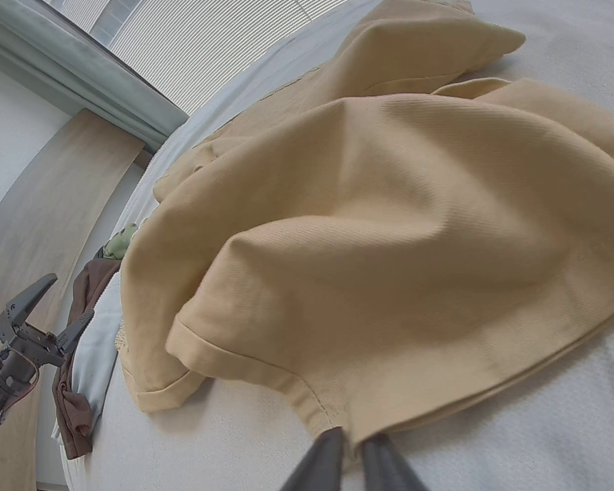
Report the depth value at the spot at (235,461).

3.8 inches

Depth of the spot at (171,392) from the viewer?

4.9 inches

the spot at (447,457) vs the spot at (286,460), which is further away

the spot at (286,460)

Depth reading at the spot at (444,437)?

2.2 inches

